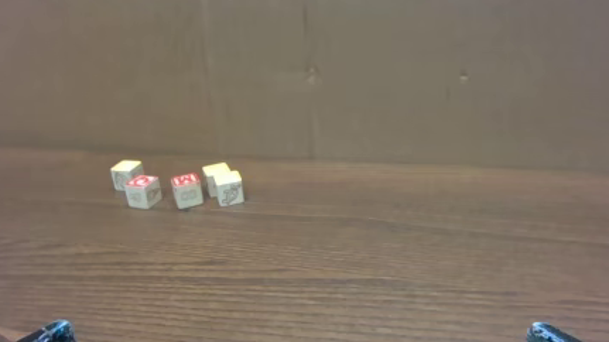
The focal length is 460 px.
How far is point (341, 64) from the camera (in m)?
0.592
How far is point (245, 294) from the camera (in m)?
0.399
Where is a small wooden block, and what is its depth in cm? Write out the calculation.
Location: (142, 188)
Edge pixels: (126, 192), (161, 192)
Size in the image = 161 - 126 = 35 px
Actual size ≈ 4.1 cm
Depth = focal length · actual size / size in the image = 460 · 4.1 / 35 = 53.9 cm
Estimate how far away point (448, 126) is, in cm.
58.8
